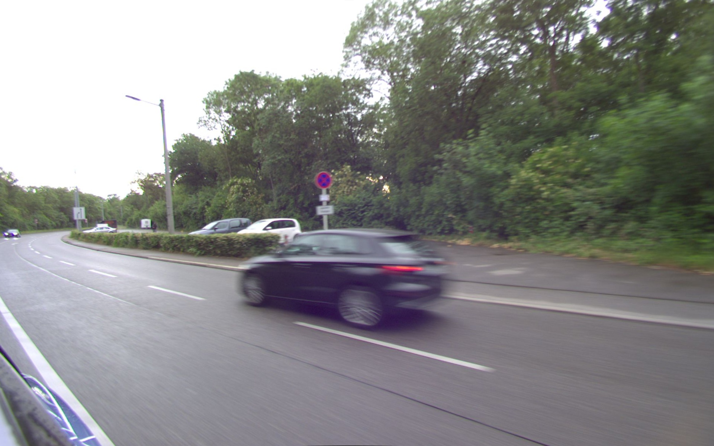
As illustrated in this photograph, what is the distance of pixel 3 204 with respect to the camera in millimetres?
78296

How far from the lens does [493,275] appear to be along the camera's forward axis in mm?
4827

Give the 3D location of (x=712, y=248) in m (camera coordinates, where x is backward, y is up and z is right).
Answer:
(-9.27, -0.64, 9.02)

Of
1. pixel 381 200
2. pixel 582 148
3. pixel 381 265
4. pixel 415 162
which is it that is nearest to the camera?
pixel 381 265

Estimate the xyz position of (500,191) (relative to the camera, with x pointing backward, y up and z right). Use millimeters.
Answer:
(-17096, 1370, 6857)

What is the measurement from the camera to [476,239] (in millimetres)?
18323

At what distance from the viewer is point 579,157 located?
50.2 ft

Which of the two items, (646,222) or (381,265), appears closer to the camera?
(381,265)

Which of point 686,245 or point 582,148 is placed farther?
point 582,148

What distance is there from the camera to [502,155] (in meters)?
19.6

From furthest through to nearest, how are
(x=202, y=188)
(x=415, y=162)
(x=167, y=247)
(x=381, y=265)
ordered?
(x=202, y=188), (x=415, y=162), (x=167, y=247), (x=381, y=265)

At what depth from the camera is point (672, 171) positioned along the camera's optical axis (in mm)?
10373

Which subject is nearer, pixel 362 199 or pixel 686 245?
pixel 686 245

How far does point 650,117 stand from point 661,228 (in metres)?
3.21

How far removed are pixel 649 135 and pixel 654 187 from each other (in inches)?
69.0

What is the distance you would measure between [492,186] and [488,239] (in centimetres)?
248

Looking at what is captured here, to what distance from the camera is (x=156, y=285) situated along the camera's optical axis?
9972 millimetres

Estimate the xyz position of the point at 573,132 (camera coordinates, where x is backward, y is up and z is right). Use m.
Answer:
(-16.78, 3.90, 10.04)

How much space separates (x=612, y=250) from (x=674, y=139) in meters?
3.36

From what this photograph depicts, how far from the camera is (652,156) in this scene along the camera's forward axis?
10.6 metres

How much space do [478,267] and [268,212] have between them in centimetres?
3416

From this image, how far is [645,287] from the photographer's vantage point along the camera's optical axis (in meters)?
7.42

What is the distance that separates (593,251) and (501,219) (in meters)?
5.74
